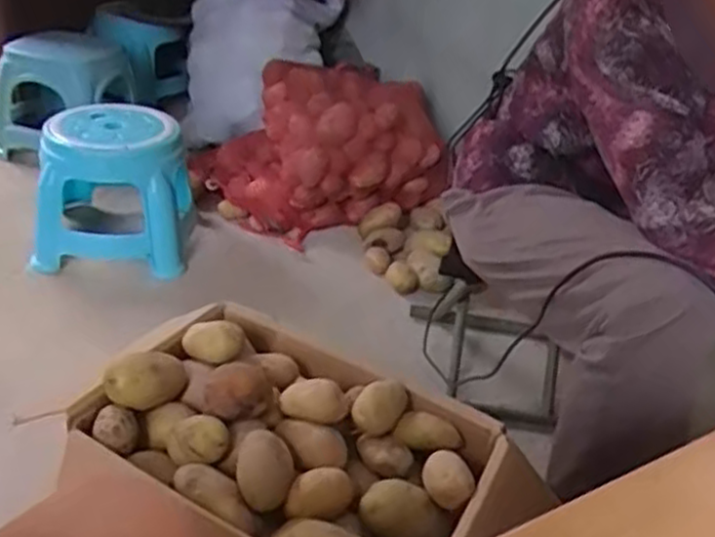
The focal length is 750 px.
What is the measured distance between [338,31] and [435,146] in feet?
1.488

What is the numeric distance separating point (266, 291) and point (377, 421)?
705mm

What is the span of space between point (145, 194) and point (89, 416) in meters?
0.676

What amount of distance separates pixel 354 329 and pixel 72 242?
0.557 meters

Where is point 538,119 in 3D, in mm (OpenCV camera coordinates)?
(226, -185, 941)

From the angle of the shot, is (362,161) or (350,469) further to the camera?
(362,161)

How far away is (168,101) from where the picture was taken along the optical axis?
211.3cm

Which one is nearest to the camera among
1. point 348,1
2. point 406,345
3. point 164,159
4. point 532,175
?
point 532,175

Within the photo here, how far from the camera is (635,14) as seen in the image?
29.56 inches

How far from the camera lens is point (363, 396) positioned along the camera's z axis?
2.727 ft

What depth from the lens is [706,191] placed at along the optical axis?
68.6cm

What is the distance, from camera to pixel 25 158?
1710 millimetres

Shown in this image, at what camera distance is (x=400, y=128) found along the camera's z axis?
1522mm

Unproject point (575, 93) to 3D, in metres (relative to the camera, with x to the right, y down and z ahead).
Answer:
(0.254, -0.204, 0.880)

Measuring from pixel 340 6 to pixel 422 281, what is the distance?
80.8 cm

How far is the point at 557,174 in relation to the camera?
3.027 feet

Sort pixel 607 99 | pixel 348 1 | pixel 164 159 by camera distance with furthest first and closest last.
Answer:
pixel 348 1, pixel 164 159, pixel 607 99

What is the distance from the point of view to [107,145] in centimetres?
125.0

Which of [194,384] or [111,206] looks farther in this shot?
[111,206]

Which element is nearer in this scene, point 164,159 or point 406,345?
point 164,159

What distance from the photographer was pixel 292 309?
1471 millimetres

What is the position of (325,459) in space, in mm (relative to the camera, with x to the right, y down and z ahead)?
(-34, 202, 798)

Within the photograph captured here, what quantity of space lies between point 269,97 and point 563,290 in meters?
0.921
